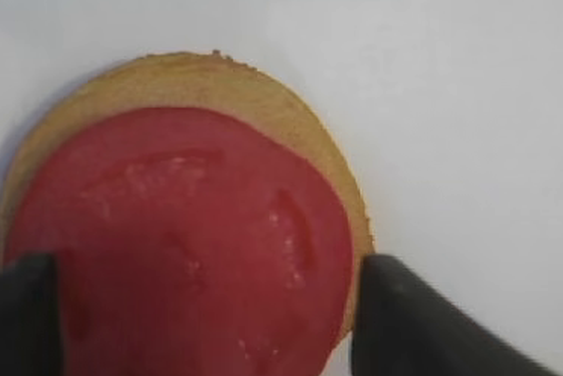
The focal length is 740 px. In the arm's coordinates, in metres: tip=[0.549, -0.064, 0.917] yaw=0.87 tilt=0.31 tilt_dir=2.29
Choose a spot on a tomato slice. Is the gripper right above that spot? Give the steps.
Tomato slice: pixel (200, 240)
Going straight down, the gripper lands at: (198, 247)
Gap right in the image ≈ 0.001 m
Gap up in the image ≈ 0.002 m
Image right, in the arm's axes = (cos(yaw), sin(yaw)) = (cos(0.87), sin(0.87)) = (0.645, 0.764)
Image up, in the arm's axes = (-sin(yaw), cos(yaw)) = (-0.764, 0.645)
Move = gap right × image right + gap up × image up = 0.001 × (0.645, 0.764) + 0.002 × (-0.764, 0.645) = (-0.001, 0.002) m
Target = tip + move = (0.549, -0.064) + (-0.001, 0.002) = (0.548, -0.062) m
Length of the move = √((-0.001)² + 0.002²) = 0.002 m
Lined up (within 0.02 m)? 0.002 < 0.02, so yes
